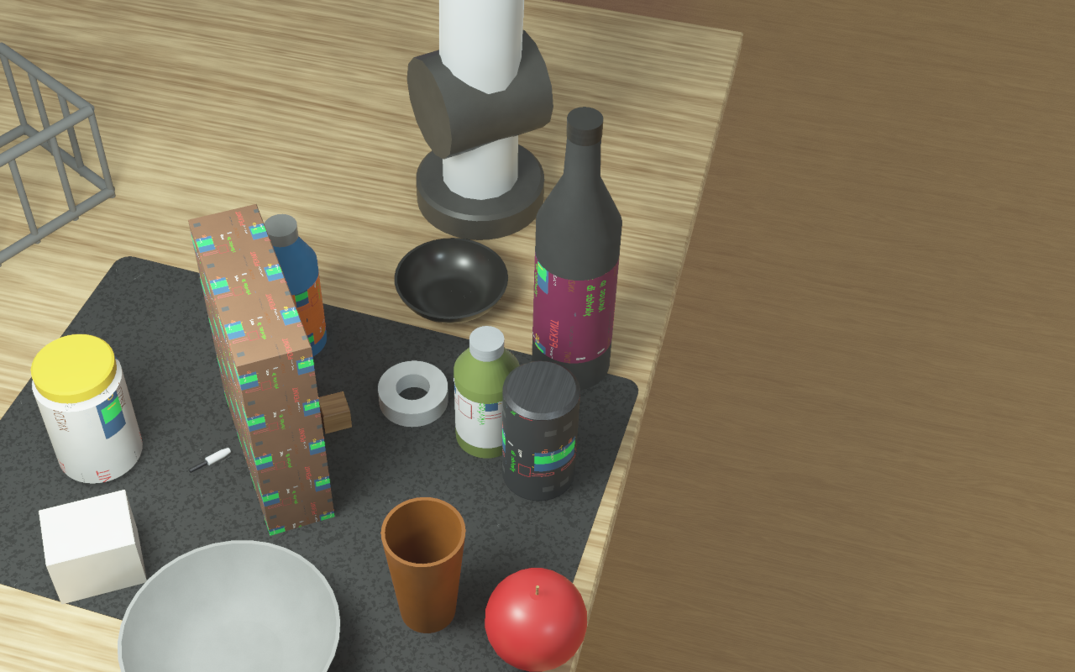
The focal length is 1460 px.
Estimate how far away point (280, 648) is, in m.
1.19
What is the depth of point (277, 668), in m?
1.18
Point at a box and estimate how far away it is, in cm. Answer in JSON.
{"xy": [264, 367], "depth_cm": 111.7}
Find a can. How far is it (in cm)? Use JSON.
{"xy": [539, 429], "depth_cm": 122.4}
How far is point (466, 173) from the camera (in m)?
1.50
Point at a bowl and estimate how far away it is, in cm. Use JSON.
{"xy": [451, 280], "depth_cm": 148.2}
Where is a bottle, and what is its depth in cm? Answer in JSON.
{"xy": [481, 392], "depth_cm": 126.7}
